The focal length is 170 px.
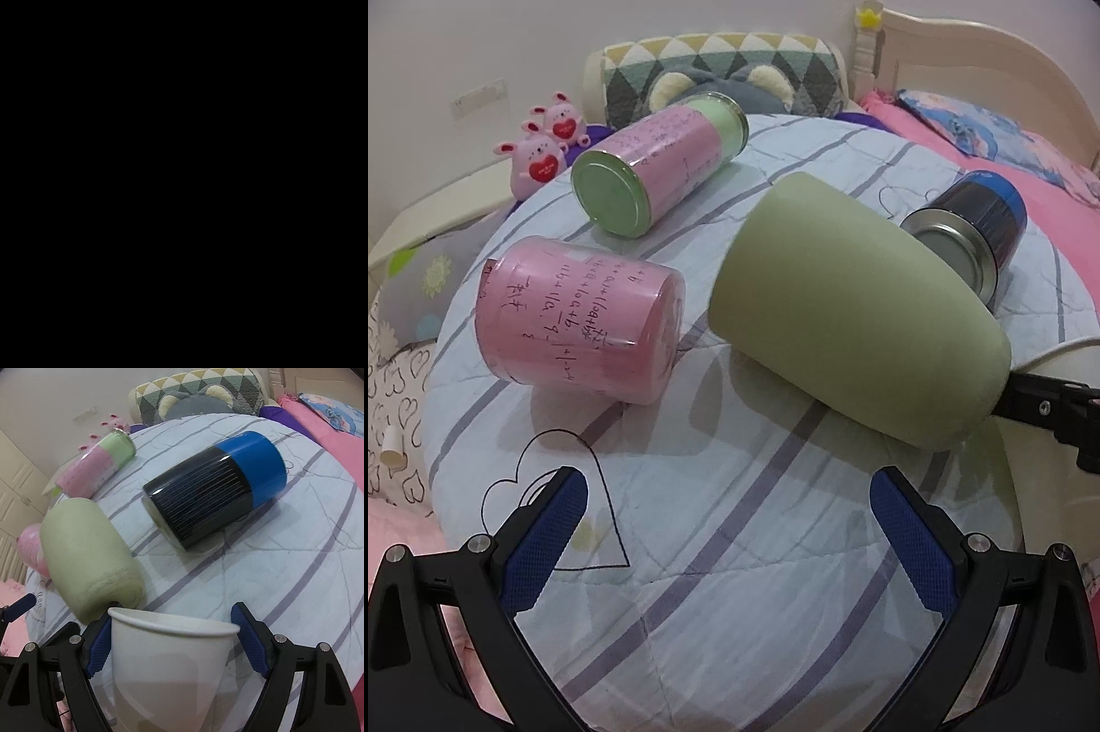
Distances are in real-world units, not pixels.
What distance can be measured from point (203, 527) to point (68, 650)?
10.9 cm

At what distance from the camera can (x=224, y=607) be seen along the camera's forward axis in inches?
4.69

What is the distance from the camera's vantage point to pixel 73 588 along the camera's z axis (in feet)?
0.311

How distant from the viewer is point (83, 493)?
0.219 metres

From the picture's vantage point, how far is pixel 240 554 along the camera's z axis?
0.441 ft

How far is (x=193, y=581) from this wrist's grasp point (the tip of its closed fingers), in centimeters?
2.4

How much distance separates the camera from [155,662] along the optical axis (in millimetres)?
64

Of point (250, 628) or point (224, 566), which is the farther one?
point (224, 566)

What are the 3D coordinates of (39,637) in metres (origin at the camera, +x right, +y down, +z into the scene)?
(-0.195, 0.116, 0.152)

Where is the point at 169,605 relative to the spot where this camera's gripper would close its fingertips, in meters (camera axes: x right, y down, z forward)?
(-0.007, 0.000, 0.005)

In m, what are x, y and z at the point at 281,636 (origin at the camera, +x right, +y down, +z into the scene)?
(0.051, 0.043, 0.070)

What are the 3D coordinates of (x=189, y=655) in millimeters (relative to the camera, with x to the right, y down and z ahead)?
(3, 46, 66)

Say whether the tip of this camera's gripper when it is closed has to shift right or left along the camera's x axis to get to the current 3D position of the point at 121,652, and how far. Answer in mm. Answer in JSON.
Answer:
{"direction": "left", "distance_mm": 27}

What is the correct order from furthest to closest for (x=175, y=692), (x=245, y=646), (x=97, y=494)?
(x=97, y=494), (x=245, y=646), (x=175, y=692)

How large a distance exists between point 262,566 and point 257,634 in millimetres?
62

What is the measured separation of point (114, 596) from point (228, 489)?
10.2 centimetres

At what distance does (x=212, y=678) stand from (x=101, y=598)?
8.0 cm

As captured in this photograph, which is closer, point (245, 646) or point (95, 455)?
point (245, 646)

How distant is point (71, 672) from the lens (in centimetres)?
4.5

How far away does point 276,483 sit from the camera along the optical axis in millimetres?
115

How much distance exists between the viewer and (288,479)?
152mm

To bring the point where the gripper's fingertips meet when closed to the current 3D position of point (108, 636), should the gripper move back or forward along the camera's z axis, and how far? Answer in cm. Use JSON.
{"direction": "back", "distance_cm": 4.1}

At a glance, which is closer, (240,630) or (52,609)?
(240,630)

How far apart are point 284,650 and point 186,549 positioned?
0.312 ft

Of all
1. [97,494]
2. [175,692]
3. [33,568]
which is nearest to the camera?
[175,692]

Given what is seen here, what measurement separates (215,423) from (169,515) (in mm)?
262

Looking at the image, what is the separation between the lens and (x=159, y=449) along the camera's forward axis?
250 millimetres
